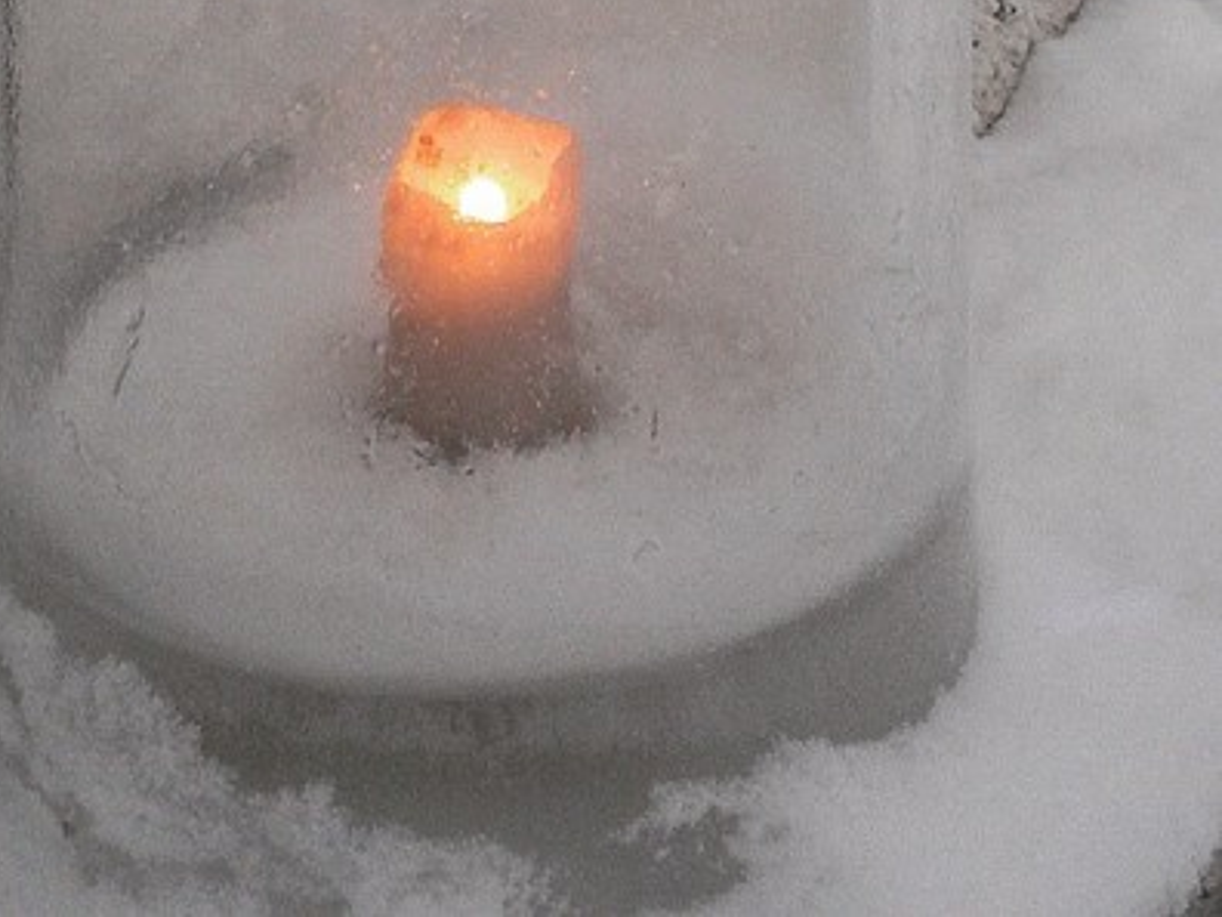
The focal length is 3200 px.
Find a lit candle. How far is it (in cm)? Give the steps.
Location: (482, 279)
Endpoints: (479, 109), (486, 443)
Size in the image = √((486 − 479)² + (443 − 109)²) = 334 px
Real size ≈ 10.1 cm
Distance from the camera = focal length × real size / size in the image = 3200 × 10.1 / 334 = 96.8 cm
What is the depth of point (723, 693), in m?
0.959
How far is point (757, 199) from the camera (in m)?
1.028
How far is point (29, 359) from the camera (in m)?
1.030
